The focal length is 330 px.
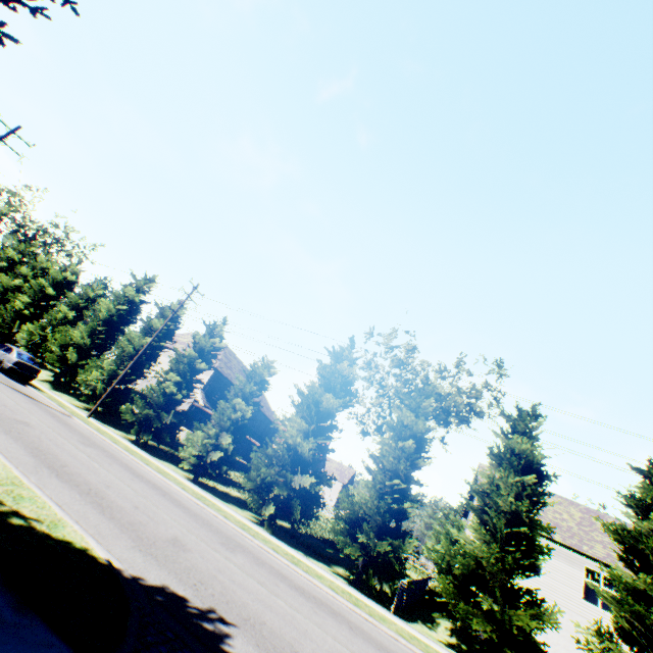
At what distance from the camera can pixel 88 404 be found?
2638 cm

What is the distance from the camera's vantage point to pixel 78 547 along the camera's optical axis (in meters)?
5.32

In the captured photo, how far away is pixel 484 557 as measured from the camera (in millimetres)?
13898

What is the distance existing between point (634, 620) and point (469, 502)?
660cm

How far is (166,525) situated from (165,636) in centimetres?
535

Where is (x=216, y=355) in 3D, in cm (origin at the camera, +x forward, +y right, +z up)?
(2625, -882, -234)

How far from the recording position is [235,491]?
23375mm

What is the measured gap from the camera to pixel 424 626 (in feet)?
49.1

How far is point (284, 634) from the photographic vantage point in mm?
6566

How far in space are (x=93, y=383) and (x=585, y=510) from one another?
39682 millimetres

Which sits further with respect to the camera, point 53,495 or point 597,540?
point 597,540

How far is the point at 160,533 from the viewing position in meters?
8.37

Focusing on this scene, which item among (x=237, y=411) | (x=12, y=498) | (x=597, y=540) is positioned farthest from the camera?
(x=597, y=540)

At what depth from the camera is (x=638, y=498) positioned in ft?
47.7

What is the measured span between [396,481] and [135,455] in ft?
44.4

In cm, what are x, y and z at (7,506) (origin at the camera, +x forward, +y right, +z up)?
(536, -524, -296)

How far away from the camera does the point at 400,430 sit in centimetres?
1842

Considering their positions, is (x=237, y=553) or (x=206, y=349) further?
(x=206, y=349)

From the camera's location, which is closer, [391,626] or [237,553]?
[237,553]

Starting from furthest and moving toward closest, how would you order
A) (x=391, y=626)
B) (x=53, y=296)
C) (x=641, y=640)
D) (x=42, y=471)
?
(x=53, y=296)
(x=641, y=640)
(x=391, y=626)
(x=42, y=471)

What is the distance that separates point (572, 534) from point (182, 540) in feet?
89.0

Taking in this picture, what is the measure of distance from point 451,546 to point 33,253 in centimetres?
5345

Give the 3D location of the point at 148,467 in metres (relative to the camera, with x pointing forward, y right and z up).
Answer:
(15.89, -8.67, -6.88)
